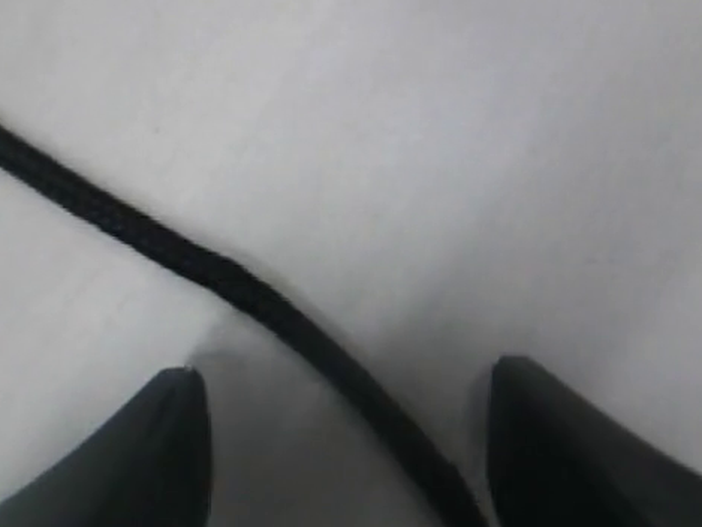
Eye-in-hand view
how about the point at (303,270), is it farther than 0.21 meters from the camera No.
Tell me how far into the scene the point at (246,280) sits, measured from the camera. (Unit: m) 0.122
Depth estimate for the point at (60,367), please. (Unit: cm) 12.5
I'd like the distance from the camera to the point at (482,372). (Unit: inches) 4.8
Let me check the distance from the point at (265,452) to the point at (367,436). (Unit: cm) 1.7
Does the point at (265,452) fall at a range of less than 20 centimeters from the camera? Yes.
